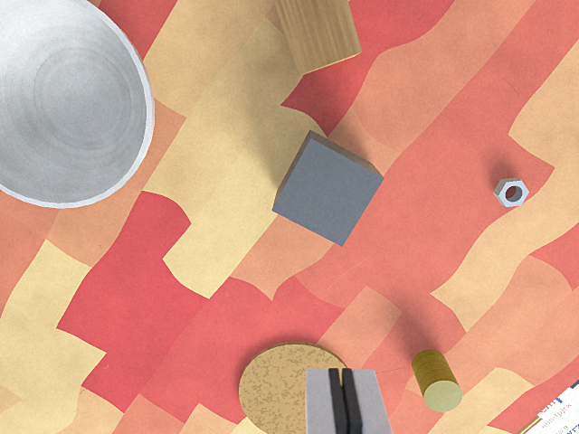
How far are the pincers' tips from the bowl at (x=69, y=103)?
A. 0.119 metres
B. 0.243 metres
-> B
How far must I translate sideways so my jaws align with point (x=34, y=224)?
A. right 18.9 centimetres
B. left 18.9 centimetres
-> B
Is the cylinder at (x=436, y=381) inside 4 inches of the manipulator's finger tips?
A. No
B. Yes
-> A
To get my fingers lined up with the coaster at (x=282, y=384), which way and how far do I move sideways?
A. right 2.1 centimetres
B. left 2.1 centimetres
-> B
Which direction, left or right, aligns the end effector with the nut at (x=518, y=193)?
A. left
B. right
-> B
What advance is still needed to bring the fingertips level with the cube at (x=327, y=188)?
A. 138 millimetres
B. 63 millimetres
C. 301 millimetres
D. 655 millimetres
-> A
